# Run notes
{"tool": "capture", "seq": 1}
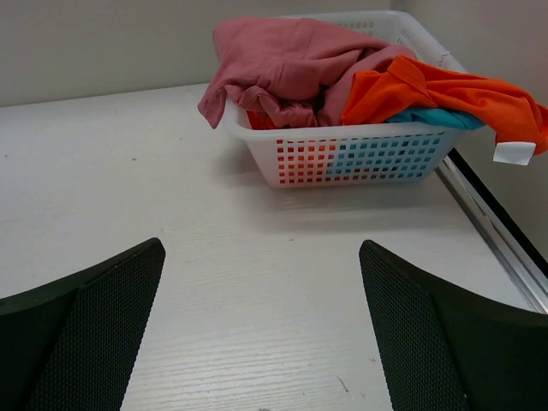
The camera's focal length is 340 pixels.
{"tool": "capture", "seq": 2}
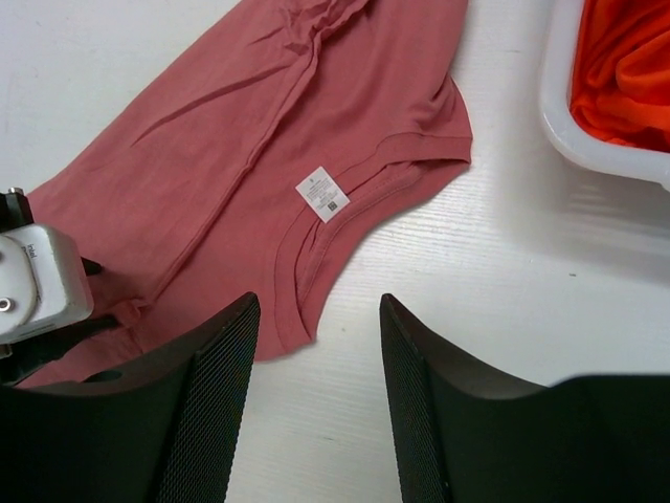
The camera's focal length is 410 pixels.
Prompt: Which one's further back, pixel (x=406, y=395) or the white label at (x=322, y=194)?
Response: the white label at (x=322, y=194)

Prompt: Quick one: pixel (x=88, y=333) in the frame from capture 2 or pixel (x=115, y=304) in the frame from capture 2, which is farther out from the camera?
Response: pixel (x=115, y=304) in the frame from capture 2

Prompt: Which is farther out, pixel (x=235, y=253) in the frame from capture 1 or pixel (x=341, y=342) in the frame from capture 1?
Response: pixel (x=235, y=253) in the frame from capture 1

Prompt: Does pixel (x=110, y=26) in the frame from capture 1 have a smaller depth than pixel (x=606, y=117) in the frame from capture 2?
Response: no

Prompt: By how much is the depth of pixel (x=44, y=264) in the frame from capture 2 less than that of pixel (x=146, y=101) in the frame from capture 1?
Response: 0.415 m

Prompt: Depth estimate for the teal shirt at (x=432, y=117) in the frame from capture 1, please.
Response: roughly 0.301 m

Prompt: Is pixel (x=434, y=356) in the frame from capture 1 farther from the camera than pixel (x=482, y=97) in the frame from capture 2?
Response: no

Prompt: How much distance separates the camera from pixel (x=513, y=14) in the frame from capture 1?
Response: roughly 0.368 m

